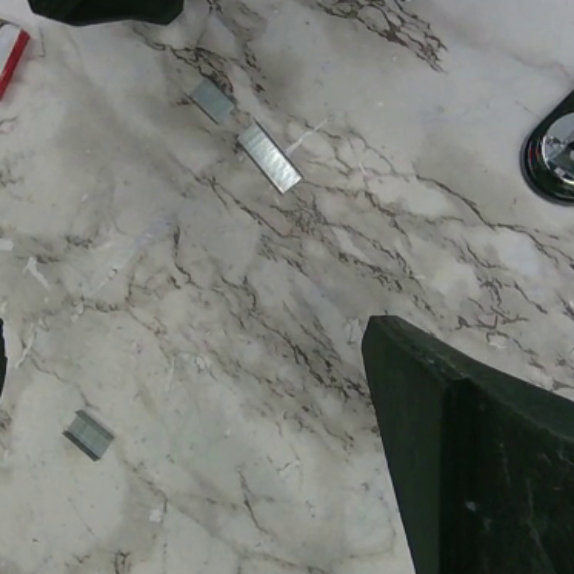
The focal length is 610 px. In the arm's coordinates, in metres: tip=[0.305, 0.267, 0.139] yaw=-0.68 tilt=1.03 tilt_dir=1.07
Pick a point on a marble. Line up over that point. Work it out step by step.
Marble: at (399, 25)
Spot straight below the gripper: (274, 326)
Error right in the image ≈ 0.060 m
Error up in the image ≈ 0.128 m
Image right, in the arm's axes = (cos(yaw), sin(yaw)) = (cos(-0.68), sin(-0.68)) = (0.778, -0.629)
Image up, in the arm's axes = (-sin(yaw), cos(yaw)) = (0.629, 0.778)
Move = error right × image right + error up × image up = 0.060 × (0.778, -0.629) + 0.128 × (0.629, 0.778) = (0.127, 0.062) m
Goal = tip + move = (0.305, 0.267) + (0.127, 0.062) = (0.432, 0.329) m
Length of the move = √(0.127² + 0.062²) = 0.141 m
Already lined up (within 0.02 m)? 0.141 ≥ 0.02, so no
